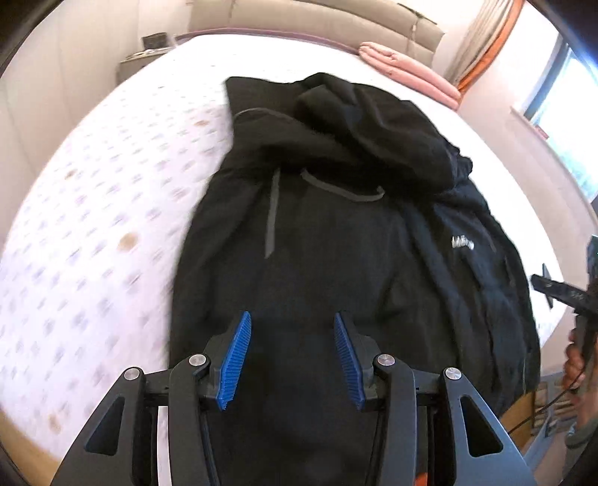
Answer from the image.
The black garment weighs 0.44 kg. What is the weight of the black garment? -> 0.44 kg
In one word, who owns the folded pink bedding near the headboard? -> unknown
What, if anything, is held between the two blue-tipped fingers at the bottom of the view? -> The gripper is open and isn't holding anything.
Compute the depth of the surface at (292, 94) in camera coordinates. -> 287 mm
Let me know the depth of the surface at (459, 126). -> 789 mm
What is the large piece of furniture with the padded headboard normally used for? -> sleeping or resting
